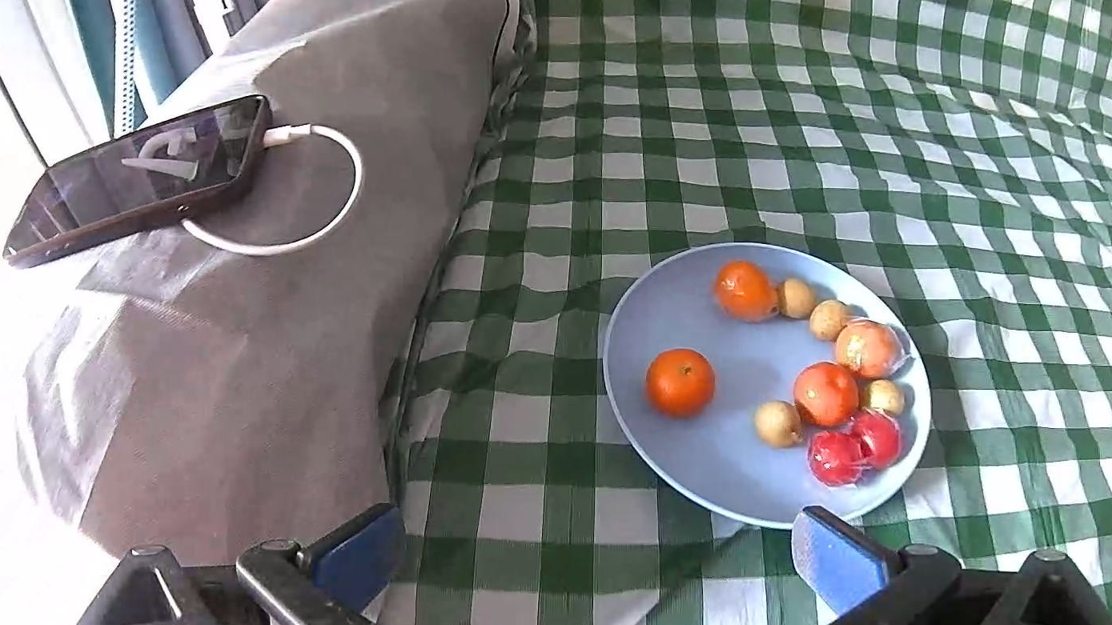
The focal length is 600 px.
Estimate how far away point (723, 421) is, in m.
0.333
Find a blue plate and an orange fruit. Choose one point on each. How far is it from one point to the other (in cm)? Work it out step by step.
Blue plate: pixel (710, 455), depth: about 31.7 cm
Orange fruit: pixel (680, 379), depth: about 31.7 cm
Difference in the image plane: about 4.5 cm
Depth difference = 31.7 - 31.7 = 0.0 cm
Distance = sqrt(difference in the image plane^2 + depth difference^2) = sqrt(4.5^2 + 0.0^2) = 4.5 cm
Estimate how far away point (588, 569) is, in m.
0.286
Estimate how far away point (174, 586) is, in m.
0.071
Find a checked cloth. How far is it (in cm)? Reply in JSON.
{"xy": [964, 69], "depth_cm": 55.5}
